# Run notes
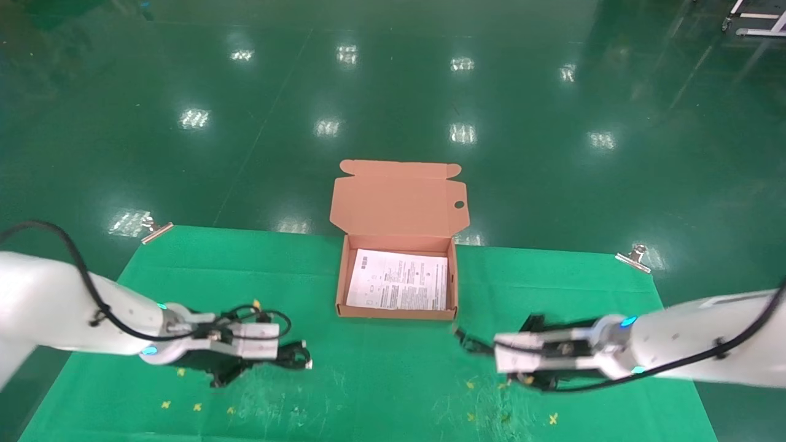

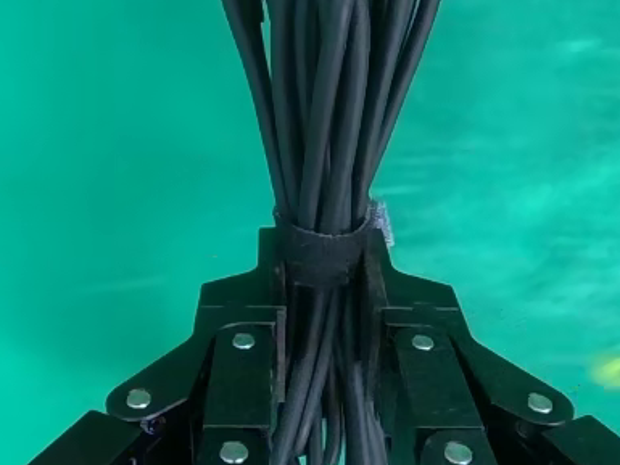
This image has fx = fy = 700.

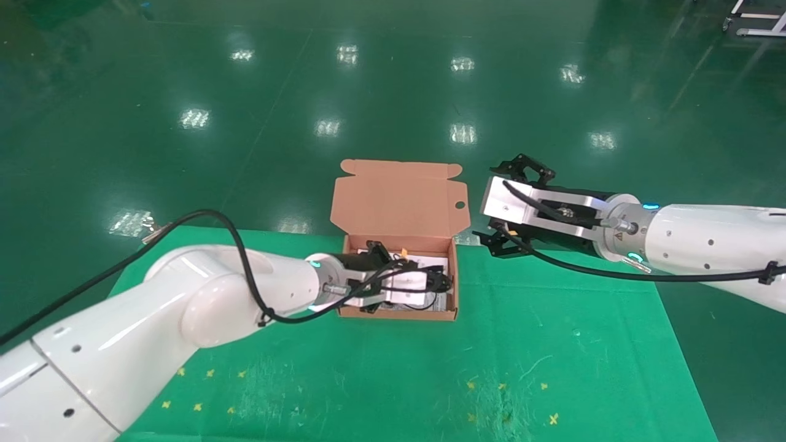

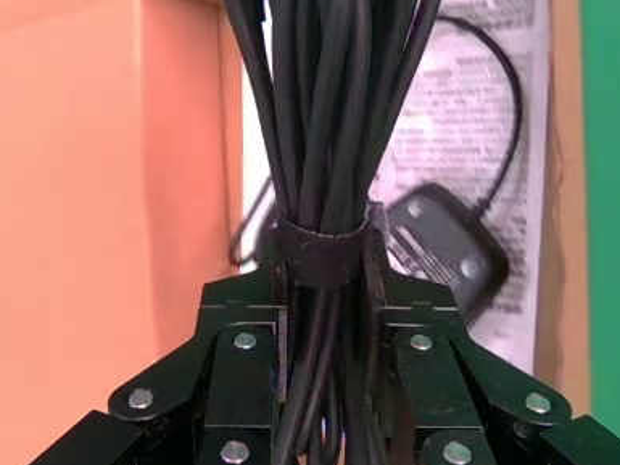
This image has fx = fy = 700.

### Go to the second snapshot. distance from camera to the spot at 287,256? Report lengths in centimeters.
14.7 cm

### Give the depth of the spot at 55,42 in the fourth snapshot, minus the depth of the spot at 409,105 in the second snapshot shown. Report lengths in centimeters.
10.3 cm

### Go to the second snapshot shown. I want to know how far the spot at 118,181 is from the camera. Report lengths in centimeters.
22.8 cm

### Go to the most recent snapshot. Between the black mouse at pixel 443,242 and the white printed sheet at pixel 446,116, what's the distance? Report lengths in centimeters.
4.6 cm

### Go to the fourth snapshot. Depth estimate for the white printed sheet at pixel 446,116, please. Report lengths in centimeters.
25.8 cm

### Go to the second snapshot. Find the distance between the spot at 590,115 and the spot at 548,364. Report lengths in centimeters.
7.6 cm

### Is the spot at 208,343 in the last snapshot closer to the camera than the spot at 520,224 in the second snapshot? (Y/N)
Y

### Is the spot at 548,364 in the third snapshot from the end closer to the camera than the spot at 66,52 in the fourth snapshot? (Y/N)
Y

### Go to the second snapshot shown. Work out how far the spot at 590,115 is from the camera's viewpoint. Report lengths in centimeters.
19.4 cm

